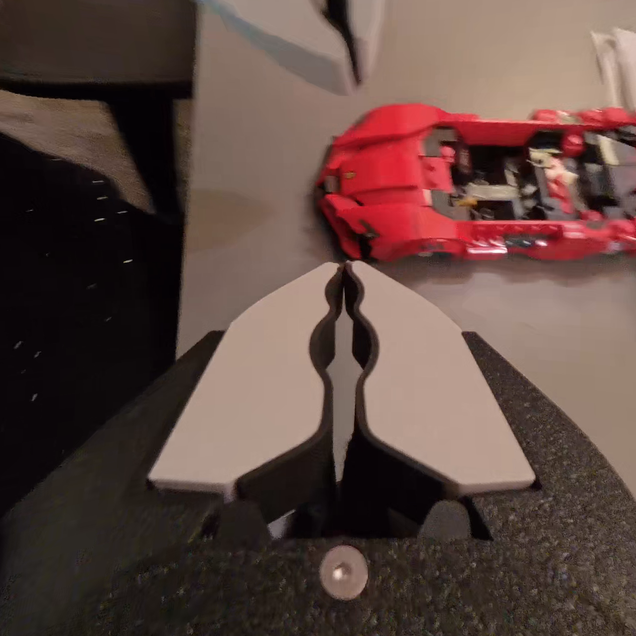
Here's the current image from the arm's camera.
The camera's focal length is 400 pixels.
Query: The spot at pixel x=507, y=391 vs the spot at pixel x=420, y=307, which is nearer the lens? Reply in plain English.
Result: The spot at pixel x=507, y=391 is nearer the lens.
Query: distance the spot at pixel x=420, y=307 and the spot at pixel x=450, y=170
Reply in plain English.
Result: 10.3 cm
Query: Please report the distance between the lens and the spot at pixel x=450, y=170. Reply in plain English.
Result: 17.4 cm from the camera.
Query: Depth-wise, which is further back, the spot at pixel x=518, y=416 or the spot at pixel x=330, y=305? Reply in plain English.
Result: The spot at pixel x=330, y=305 is more distant.
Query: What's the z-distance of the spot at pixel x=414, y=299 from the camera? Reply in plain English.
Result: About 10.5 cm from the camera.
